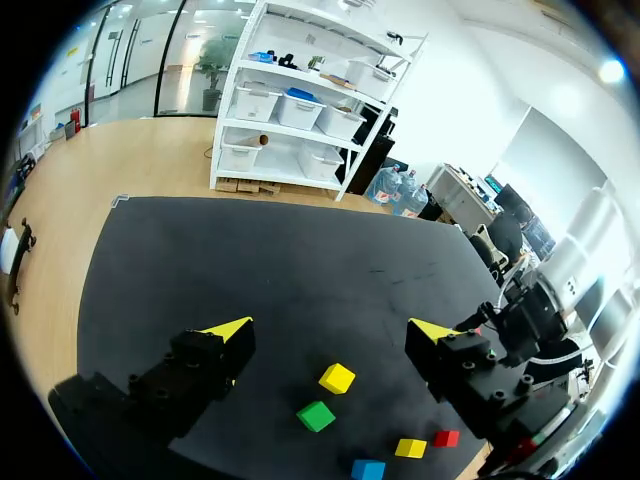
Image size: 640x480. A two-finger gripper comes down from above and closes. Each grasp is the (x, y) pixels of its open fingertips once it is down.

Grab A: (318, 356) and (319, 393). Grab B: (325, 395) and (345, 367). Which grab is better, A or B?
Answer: B

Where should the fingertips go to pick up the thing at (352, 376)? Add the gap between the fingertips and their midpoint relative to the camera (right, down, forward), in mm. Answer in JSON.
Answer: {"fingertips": [[317, 368], [349, 389]], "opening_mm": 54, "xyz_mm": [5, 178, 235]}

